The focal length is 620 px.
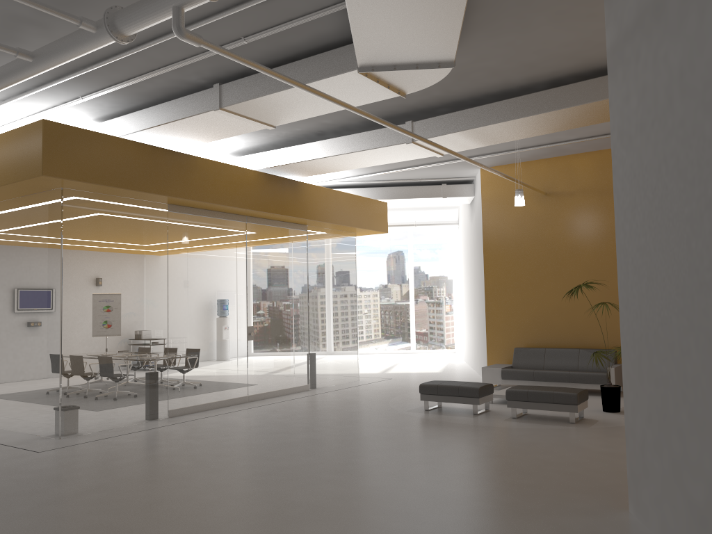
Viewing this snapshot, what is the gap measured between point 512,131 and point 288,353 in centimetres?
585

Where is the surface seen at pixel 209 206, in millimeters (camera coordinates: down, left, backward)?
(-970, 2360, -9944)

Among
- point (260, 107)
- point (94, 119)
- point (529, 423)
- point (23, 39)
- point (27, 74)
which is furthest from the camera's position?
point (94, 119)

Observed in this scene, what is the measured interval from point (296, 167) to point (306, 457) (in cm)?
547

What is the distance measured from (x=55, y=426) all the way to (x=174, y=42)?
5075mm

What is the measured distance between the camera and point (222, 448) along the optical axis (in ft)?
23.7

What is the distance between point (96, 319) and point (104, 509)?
12.8 feet

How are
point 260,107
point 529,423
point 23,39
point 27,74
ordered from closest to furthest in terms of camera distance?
1. point 27,74
2. point 23,39
3. point 260,107
4. point 529,423

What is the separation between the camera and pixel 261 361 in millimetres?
11126

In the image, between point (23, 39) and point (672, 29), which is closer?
point (672, 29)

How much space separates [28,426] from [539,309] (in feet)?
29.8

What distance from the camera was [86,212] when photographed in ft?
27.7

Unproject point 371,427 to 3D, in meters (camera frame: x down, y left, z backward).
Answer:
(2.16, -0.21, -8.27)

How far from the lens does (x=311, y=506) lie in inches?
199

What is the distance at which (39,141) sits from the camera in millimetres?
7498

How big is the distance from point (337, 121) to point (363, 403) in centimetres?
464

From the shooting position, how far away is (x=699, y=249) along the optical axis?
3523 mm

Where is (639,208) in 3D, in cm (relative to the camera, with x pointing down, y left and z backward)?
(-41, -202, -440)

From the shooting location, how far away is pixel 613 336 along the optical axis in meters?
11.5

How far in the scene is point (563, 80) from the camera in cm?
801

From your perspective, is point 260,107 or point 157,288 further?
point 157,288

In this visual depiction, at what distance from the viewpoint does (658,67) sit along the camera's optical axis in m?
4.02

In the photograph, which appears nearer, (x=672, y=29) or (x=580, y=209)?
(x=672, y=29)
